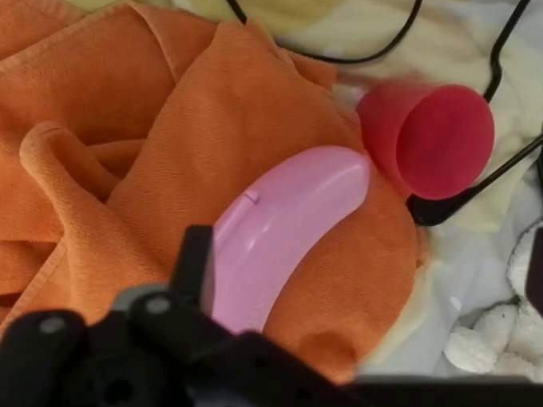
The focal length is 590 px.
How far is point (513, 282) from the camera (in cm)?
54.3
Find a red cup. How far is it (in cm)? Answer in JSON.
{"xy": [427, 120], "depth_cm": 38.4}
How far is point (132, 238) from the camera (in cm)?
33.5
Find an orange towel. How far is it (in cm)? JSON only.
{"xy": [41, 132], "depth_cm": 33.6}
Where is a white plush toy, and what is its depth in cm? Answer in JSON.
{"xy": [509, 346], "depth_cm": 54.7}
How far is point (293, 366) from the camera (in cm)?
9.0
